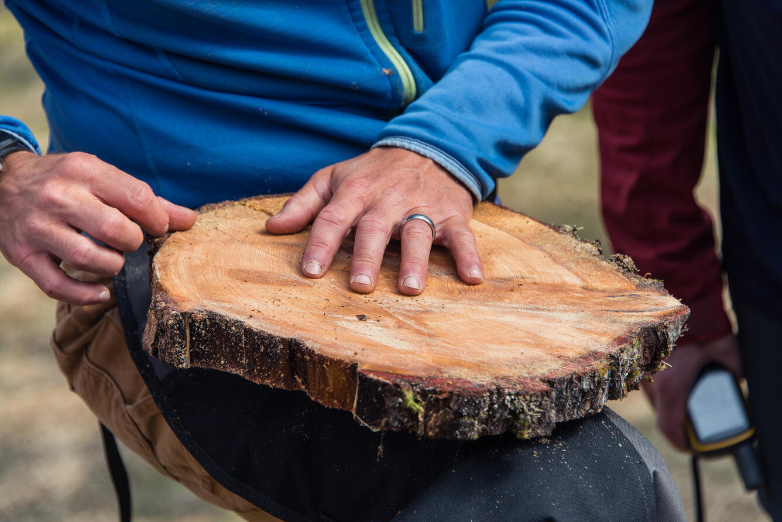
the cut wood slab len: 0.380 m.
3D dist the cut wood slab at 418,342 to the jacket cuff at 437,160: 0.211 m.
the jacket cuff at 437,160 length: 0.092 m.
